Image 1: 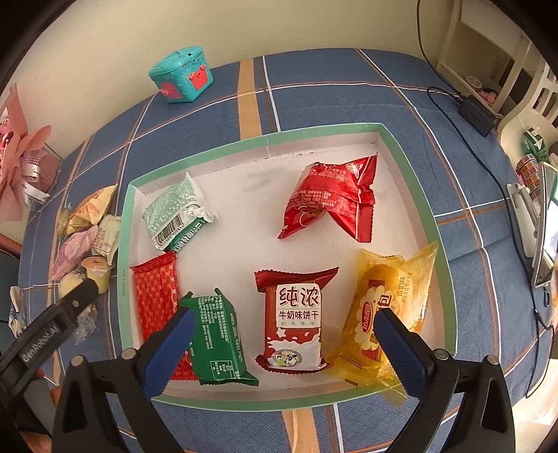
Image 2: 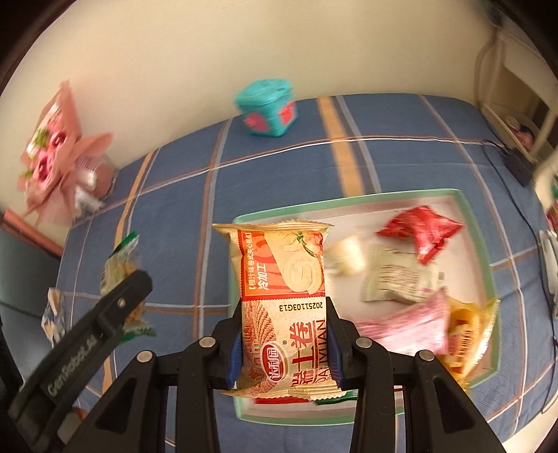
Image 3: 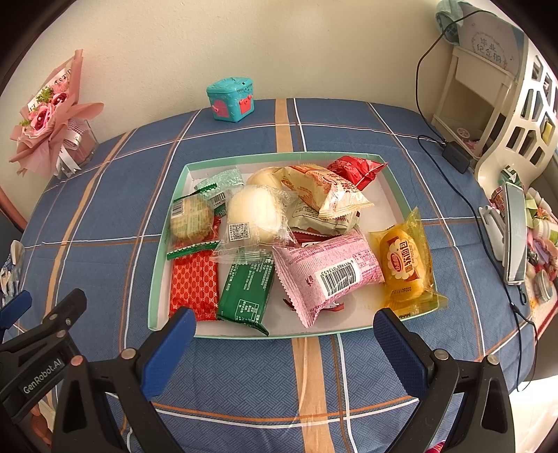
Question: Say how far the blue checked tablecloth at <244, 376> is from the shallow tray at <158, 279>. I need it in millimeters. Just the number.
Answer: 133

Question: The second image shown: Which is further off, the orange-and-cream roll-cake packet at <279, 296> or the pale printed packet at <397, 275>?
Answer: pale printed packet

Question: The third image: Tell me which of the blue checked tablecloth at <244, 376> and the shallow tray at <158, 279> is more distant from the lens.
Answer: shallow tray

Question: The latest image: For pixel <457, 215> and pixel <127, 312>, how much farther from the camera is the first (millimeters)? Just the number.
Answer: 60

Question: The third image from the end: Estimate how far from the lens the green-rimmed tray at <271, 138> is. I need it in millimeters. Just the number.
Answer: 190

